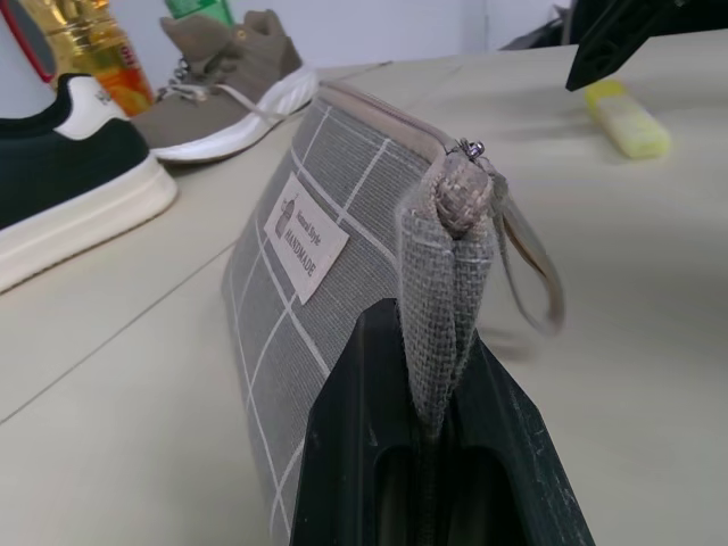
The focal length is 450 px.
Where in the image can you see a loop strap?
(535, 273)

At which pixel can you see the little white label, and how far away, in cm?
(305,236), 15.2 cm

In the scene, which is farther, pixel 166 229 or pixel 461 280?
pixel 166 229

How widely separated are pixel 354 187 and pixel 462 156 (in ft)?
0.202

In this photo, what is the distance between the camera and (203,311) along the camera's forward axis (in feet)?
0.766

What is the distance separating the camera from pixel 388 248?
4.47 inches

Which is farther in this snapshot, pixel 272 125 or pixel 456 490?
pixel 272 125

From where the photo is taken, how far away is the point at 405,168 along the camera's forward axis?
0.113 m

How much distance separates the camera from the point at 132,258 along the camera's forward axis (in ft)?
0.996

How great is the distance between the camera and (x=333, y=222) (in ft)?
0.454

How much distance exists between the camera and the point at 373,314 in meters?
0.077

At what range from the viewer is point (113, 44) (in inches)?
17.90

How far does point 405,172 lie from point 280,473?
0.094 metres

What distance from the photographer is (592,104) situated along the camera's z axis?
0.337 meters

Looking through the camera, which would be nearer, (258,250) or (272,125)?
(258,250)

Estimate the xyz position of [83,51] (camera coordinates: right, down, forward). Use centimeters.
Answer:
(-27.7, -22.4, 43.8)

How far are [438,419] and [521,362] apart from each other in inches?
4.36

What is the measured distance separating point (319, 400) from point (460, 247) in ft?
0.096

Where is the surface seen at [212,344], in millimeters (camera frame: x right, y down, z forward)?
(-70, 31, 209)
